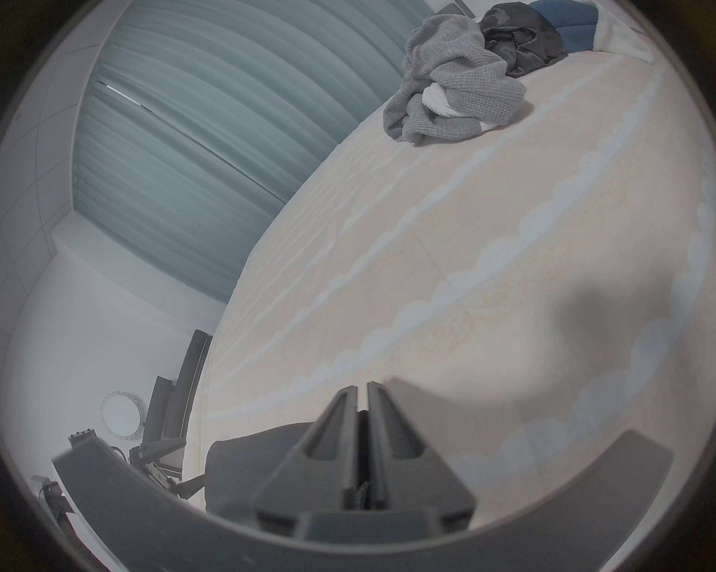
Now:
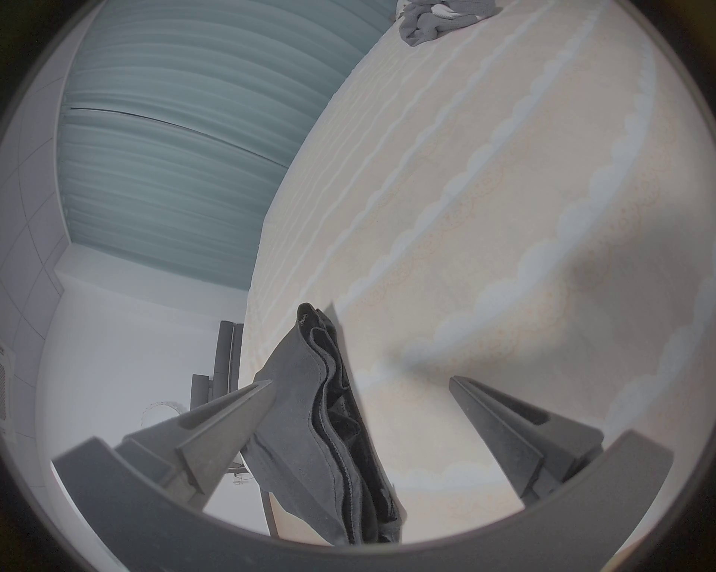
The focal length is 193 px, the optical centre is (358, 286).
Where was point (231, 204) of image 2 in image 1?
[226, 224]
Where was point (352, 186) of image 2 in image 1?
[262, 357]
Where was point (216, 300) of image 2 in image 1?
[196, 308]
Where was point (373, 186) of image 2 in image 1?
[264, 388]
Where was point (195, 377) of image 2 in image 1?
[159, 379]
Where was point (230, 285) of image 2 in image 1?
[213, 296]
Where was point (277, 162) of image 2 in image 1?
[276, 196]
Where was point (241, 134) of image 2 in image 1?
[246, 161]
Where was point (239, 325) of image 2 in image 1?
[210, 340]
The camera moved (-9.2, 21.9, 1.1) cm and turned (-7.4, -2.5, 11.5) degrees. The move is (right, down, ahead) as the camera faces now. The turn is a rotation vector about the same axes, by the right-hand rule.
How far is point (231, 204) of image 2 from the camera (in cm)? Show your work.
In image 1: (226, 224)
Lens distortion: too large to triangulate
Depth by eye ≈ 140.1 cm
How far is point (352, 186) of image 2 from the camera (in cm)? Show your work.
In image 1: (262, 357)
Lens distortion: too large to triangulate
Depth by eye ≈ 23.9 cm
